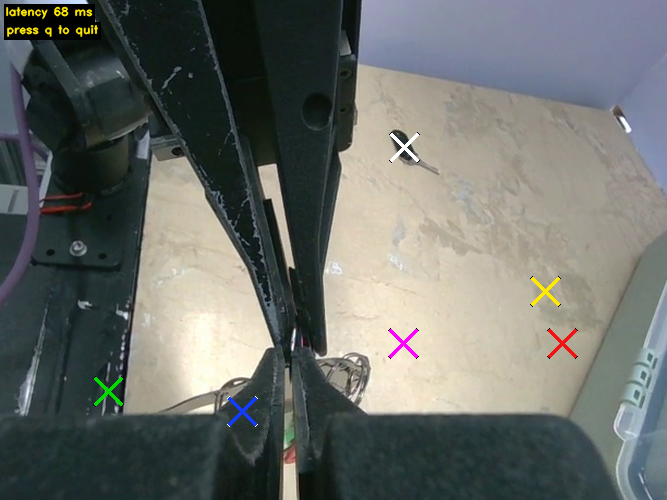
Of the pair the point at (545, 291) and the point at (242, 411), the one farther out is the point at (545, 291).
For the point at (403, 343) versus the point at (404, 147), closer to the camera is the point at (403, 343).
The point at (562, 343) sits 50.0 centimetres from the camera.
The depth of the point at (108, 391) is 33.4 centimetres.
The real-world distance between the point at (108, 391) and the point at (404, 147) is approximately 42.5 centimetres.
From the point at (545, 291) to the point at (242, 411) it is 50.9 centimetres.
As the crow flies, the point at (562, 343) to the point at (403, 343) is 18.0 centimetres.
